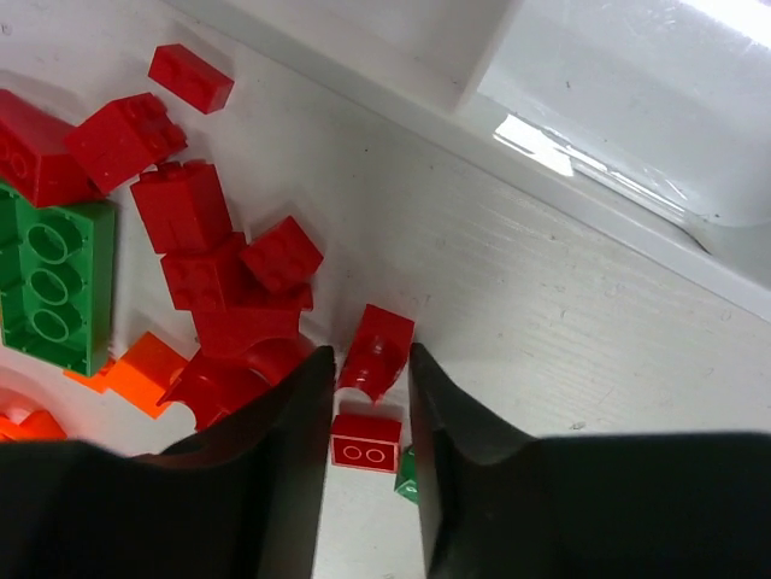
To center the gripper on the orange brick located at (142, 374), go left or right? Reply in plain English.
The side of the gripper that the orange brick located at (142, 374) is on is the left.

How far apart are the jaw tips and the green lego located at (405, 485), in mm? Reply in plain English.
The green lego located at (405, 485) sits 50 mm from the gripper's fingertips.

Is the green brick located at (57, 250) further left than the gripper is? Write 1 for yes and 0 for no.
1

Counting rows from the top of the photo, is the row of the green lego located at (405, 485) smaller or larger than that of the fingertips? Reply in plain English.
The row number is larger for the green lego located at (405, 485).

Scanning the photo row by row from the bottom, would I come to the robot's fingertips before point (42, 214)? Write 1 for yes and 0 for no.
1.

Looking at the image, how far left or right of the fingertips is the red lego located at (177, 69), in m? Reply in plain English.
With respect to the gripper tips, the lateral displacement of the red lego located at (177, 69) is 0.044 m left.

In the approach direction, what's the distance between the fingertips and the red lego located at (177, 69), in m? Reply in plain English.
Only counting the approach direction, the red lego located at (177, 69) is forward of the fingertip plane by 0.030 m.

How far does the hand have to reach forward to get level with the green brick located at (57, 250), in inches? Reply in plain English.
Along the tool axis, the green brick located at (57, 250) sits beyond the tool tip by 0.8 in.

